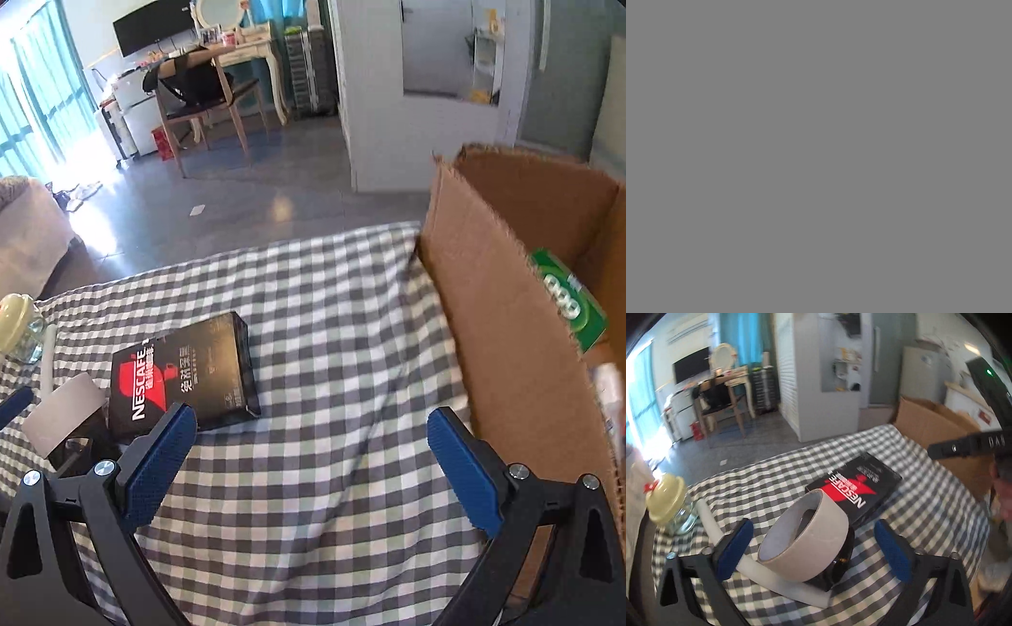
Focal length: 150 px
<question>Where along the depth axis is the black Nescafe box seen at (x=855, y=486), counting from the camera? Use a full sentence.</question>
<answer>The black Nescafe box seen at (x=855, y=486) sits about 18.1 cm away.</answer>
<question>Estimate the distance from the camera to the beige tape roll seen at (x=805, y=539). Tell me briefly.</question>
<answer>About 8.4 cm from the camera.</answer>
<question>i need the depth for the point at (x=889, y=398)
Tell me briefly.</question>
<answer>It's roughly 138.3 cm from the lens.</answer>
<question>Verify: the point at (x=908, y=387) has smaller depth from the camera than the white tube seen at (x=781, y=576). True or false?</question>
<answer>False</answer>
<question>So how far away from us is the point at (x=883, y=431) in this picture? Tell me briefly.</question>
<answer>Maybe 30.5 cm.</answer>
